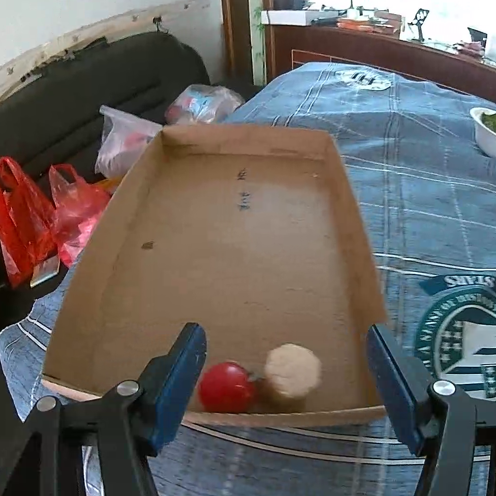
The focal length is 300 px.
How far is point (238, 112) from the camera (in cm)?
45.2
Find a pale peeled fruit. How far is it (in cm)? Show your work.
Position in the image: (292, 371)
Opposite edges: (263, 372), (322, 372)
Span in the image = 322 - 263 = 59 px
Actual span ≈ 3.1 cm
Distance from the camera = focal length × actual span / span in the image = 300 × 3.1 / 59 = 15.8 cm
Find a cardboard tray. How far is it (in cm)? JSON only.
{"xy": [240, 231], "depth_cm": 25.7}
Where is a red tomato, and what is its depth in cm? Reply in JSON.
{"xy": [226, 387], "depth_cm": 14.4}
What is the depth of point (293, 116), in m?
0.390
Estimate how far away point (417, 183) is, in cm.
32.4
